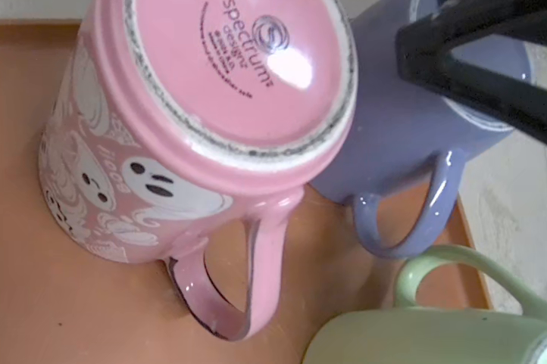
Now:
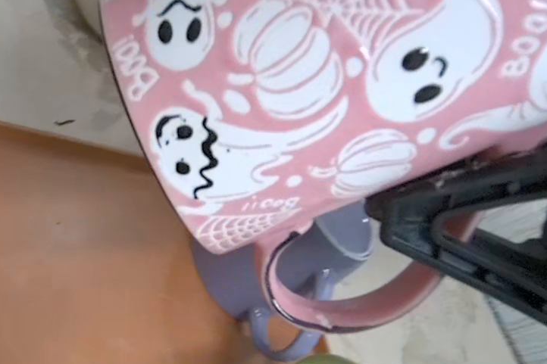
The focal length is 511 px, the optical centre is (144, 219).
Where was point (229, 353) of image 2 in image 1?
[328, 246]
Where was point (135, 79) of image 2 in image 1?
moved
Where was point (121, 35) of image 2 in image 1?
moved
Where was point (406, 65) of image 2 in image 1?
moved
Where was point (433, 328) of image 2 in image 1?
out of view
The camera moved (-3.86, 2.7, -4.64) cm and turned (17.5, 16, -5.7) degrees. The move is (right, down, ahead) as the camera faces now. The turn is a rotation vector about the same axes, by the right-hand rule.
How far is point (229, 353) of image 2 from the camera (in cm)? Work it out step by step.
Same point in image 1: (328, 246)
Lens distortion: small, but non-square pixels can throw off triangulation
Depth ~ 32.5 cm
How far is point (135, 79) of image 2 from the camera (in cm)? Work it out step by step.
Same point in image 1: it moved, so can't triangulate
Depth ~ 12.8 cm
